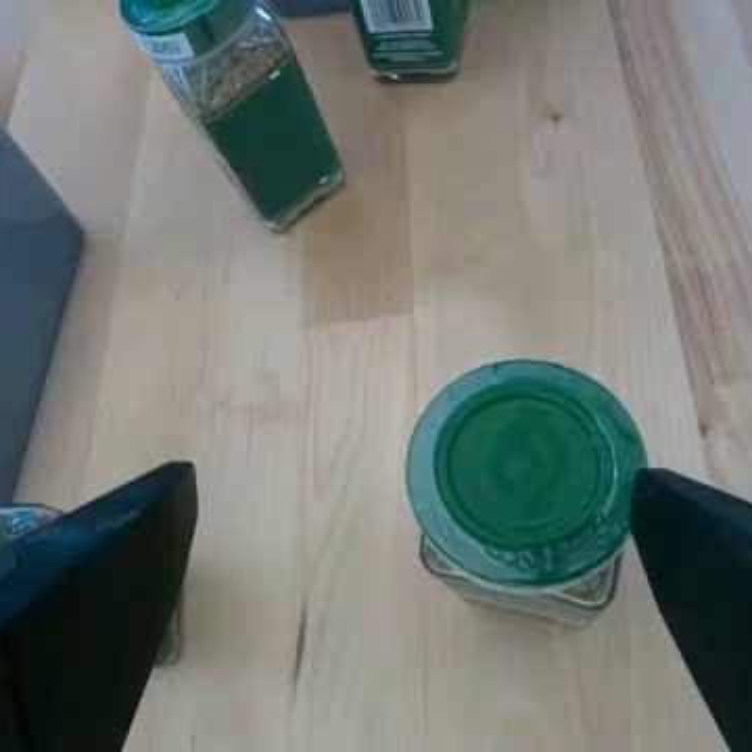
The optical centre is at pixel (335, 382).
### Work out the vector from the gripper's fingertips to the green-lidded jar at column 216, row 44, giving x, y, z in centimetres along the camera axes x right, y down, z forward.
(-4.9, -12.8, 10.8)

